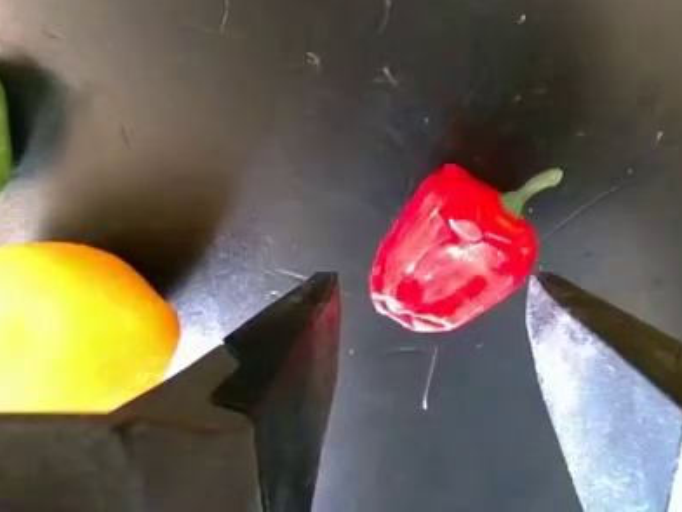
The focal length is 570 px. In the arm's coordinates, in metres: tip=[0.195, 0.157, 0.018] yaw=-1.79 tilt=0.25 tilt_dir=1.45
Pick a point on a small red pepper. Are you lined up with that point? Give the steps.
Small red pepper: at (451, 255)
Spot straight below the gripper: (442, 301)
Gap right in the picture ≈ 0.002 m
Gap up in the picture ≈ 0.012 m
Picture right, in the arm's axes = (cos(yaw), sin(yaw)) = (cos(-1.79), sin(-1.79)) = (-0.217, -0.976)
Picture up, in the arm's axes = (-sin(yaw), cos(yaw)) = (0.976, -0.217)
Move = gap right · picture right + gap up · picture up = 0.002 · (-0.217, -0.976) + 0.012 · (0.976, -0.217) = (0.011, -0.005) m
Target = tip + move = (0.195, 0.157) + (0.011, -0.005) = (0.206, 0.152) m
Length of the move = √(0.011² + (-0.005)²) = 0.012 m
Lined up (within 0.02 m)? 0.012 < 0.02, so yes
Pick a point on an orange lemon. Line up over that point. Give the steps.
Orange lemon: at (4, 326)
Spot straight below the gripper: (442, 301)
Gap right in the picture ≈ -0.085 m
Gap up in the picture ≈ -0.006 m
Picture right, in the arm's axes = (cos(yaw), sin(yaw)) = (cos(-1.79), sin(-1.79)) = (-0.217, -0.976)
Picture up, in the arm's axes = (-sin(yaw), cos(yaw)) = (0.976, -0.217)
Move = gap right · picture right + gap up · picture up = -0.085 · (-0.217, -0.976) + (-0.006) · (0.976, -0.217) = (0.013, 0.084) m
Target = tip + move = (0.195, 0.157) + (0.013, 0.084) = (0.208, 0.241) m
Length of the move = √(0.013² + 0.084²) = 0.085 m
Lined up before moving (within 0.02 m)? 0.085 ≥ 0.02, so no
